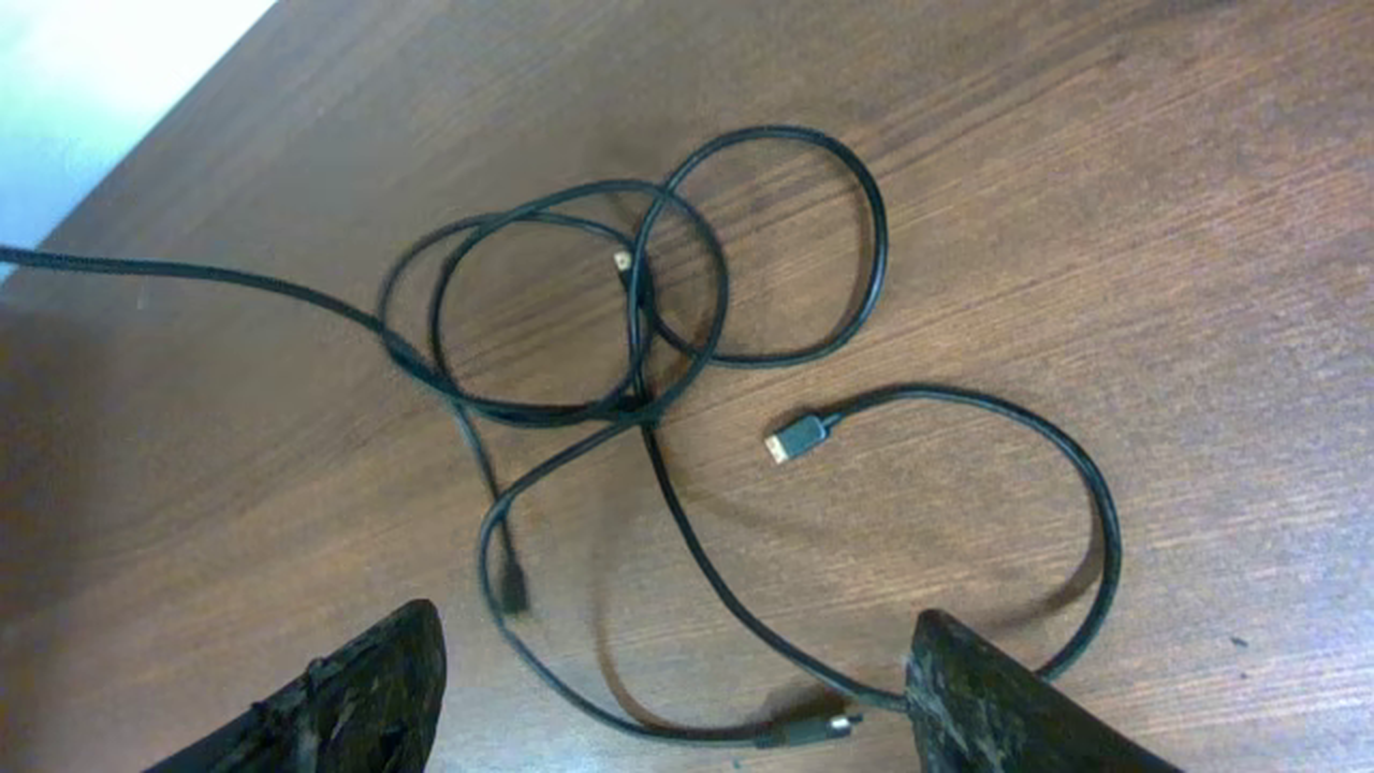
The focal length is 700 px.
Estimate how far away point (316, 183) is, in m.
0.543
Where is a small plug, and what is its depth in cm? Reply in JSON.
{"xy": [804, 432], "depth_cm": 31.9}
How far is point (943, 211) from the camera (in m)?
0.303
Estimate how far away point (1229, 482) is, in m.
0.243
